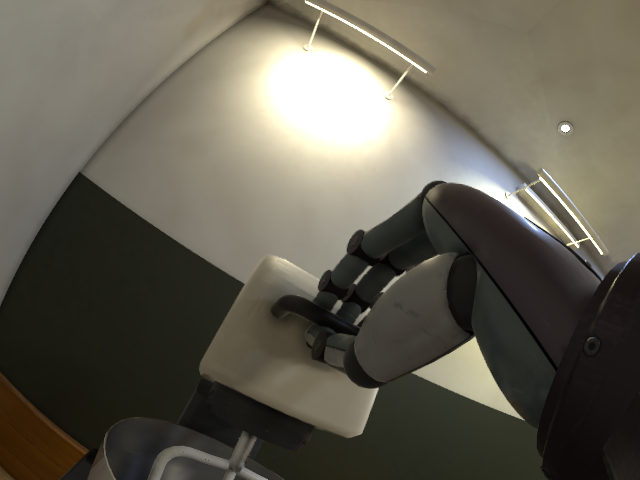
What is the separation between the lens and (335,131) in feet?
4.12

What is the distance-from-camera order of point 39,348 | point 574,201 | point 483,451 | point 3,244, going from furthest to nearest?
1. point 574,201
2. point 483,451
3. point 39,348
4. point 3,244

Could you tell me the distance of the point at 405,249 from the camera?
0.16 metres

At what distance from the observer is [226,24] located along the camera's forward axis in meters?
1.22

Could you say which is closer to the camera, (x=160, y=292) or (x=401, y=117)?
(x=160, y=292)

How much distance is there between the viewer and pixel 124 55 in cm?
76.7

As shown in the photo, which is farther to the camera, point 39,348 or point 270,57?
point 270,57

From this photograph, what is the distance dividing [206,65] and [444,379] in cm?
171.5

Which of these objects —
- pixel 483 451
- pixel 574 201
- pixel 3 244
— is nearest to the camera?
pixel 3 244

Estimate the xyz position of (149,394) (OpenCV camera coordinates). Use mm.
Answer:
(-554, 502, 802)

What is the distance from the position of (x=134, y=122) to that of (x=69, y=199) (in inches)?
15.65

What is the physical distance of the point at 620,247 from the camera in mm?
1479

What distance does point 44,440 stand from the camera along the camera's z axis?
0.60 meters

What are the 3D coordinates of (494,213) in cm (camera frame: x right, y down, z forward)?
(5.3, -0.8, 8.2)

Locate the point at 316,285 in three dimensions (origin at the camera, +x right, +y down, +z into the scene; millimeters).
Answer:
(-3, 36, 241)

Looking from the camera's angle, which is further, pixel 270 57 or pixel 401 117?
pixel 401 117

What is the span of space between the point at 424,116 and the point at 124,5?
142.6 cm

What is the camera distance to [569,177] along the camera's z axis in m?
1.39

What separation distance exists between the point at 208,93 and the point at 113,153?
464 mm

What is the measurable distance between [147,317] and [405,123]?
1.39m

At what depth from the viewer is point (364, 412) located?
187 mm

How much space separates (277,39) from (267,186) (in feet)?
2.79

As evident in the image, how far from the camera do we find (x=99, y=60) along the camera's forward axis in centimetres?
67.4
